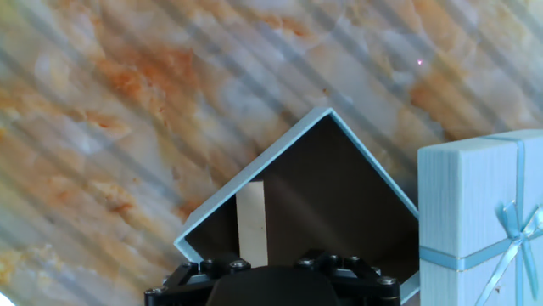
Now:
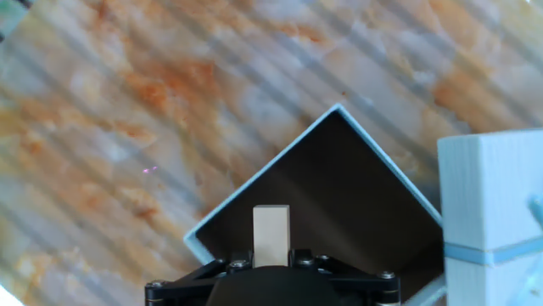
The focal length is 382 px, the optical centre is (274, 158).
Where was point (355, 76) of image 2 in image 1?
[337, 74]
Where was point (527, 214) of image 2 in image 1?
[495, 221]
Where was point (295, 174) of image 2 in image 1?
[275, 170]
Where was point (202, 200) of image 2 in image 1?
[180, 194]
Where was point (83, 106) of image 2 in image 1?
[49, 94]
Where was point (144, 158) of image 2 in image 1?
[118, 151]
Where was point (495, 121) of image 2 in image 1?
[466, 123]
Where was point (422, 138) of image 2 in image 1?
[397, 137]
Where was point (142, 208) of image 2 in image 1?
[116, 203]
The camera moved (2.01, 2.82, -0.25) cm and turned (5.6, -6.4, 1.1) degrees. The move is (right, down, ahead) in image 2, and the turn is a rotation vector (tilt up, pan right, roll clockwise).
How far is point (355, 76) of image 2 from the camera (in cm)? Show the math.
Match in image 1: (337, 74)
Lens distortion: small
With the camera's turn undone = (337, 74) rotated by (-5.6, 6.4, -1.1) degrees = (379, 109)
Shift in y = 109 - 76 = 33 px
Pixels from centre = 109 - 158 = -49 px
Depth = (focal length * move down - pixels from centre * move ahead) / shift = (382 * 2.82 - (-49) * (-0.25)) / 33 = (1077.24 - 12.25) / 33 = 1064.99 / 33 = 32.3 cm
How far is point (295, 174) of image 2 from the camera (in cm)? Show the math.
Match in image 1: (275, 170)
Lens distortion: small
With the camera's turn undone = (275, 170) rotated by (-5.6, 6.4, -1.1) degrees = (319, 207)
Shift in y = 207 - 174 = 33 px
Pixels from centre = 207 - 158 = 49 px
Depth = (focal length * move down - pixels from centre * move ahead) / shift = (382 * 2.82 - 49 * (-0.25)) / 33 = (1077.24 - (-12.25)) / 33 = 1089.49 / 33 = 33.0 cm
